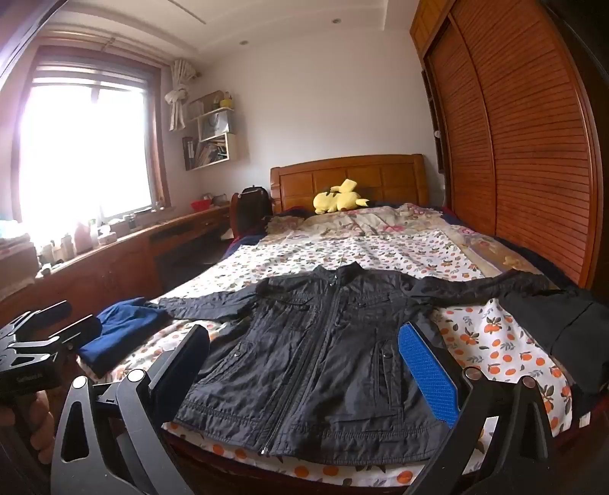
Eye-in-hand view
Input: From the camera's point of view, is the spot at pixel 201,134 more than 1 m away?
Output: yep
Input: Please estimate how far the spot at pixel 244,384 lies from the spot at pixel 473,261. Give it in m. No need to be exact.
Output: 0.8 m
Input: What distance is the spot at pixel 473,261 from the camera at, in m? No need to be exact.
Output: 0.7 m
Input: Who is nearer to the camera, the spot at pixel 244,384 or the spot at pixel 265,84?
Output: the spot at pixel 244,384
Input: Which lies at a shorter distance from the camera: the spot at pixel 485,217 or the spot at pixel 174,223?
Output: the spot at pixel 485,217
Input: Camera-to-spot at pixel 367,186 range, in m? No need to be exact.
Output: 2.0 m
Input: How far apart, point to point, are the spot at pixel 485,217 and the spot at pixel 201,134, in m? No need to be exact.
Output: 2.6 m
